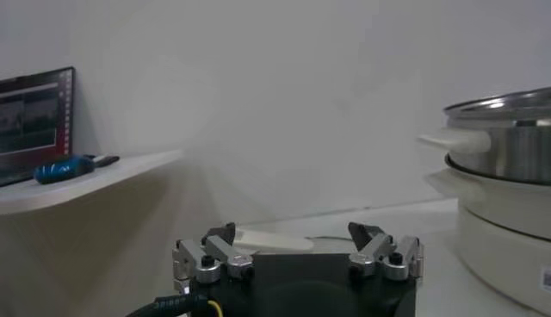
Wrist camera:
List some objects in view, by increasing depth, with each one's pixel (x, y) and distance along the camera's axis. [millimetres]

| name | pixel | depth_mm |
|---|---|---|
| white electric steamer pot | [498, 158] | 290 |
| white plastic handle | [460, 140] | 304 |
| white wall shelf | [28, 195] | 326 |
| white plastic handle | [449, 183] | 347 |
| laptop | [36, 110] | 683 |

